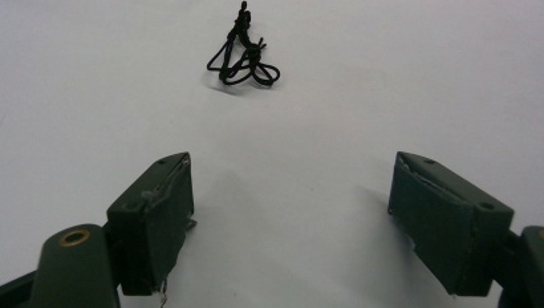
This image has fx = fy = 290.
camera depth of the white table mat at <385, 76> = 0.158 m.
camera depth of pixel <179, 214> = 0.081 m.
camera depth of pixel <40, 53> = 0.168 m.
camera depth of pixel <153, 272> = 0.065 m.
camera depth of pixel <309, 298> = 0.090 m.
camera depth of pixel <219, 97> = 0.145 m.
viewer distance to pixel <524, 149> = 0.127 m.
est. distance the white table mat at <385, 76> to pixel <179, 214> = 0.131 m.
